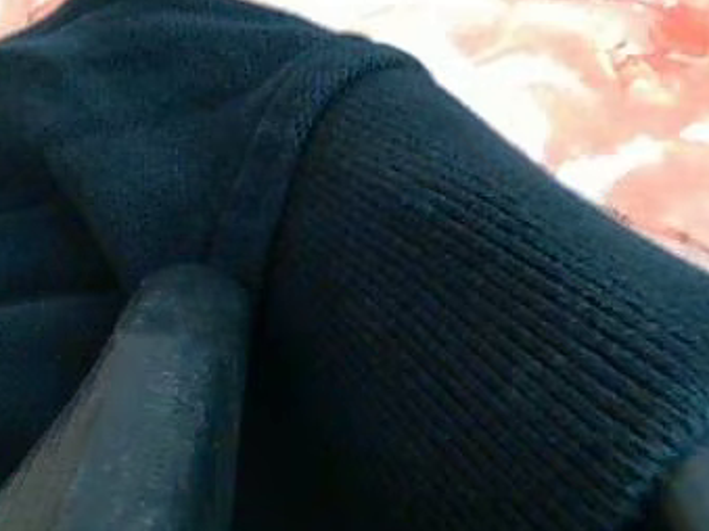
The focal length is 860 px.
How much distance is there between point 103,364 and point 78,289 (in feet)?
0.111

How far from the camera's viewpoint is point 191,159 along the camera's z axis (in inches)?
3.97

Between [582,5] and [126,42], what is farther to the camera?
[582,5]

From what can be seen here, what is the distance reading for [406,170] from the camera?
0.083 meters

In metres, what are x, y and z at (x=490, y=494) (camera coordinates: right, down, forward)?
(0.010, 0.017, 0.064)

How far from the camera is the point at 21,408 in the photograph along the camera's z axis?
0.096m

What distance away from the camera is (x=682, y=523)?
0.057 meters

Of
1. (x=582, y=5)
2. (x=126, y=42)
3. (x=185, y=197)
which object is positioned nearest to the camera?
(x=185, y=197)

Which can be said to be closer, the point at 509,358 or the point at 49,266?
the point at 509,358

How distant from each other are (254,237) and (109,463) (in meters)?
0.036

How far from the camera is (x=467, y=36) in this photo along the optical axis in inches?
10.00

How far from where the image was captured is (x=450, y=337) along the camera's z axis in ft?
0.229

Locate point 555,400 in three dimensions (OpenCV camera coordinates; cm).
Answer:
(1.5, 1.0, 6.2)

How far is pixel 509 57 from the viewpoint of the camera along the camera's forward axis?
0.253m

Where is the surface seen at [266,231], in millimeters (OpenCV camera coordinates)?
(-9, -4, 90)

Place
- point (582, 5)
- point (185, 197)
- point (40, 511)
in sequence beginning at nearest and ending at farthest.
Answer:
point (40, 511), point (185, 197), point (582, 5)

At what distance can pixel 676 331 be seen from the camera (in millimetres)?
63

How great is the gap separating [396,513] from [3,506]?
31 mm

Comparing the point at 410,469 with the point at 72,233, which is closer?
the point at 410,469

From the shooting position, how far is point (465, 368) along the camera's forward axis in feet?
0.223

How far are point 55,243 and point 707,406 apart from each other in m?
0.079
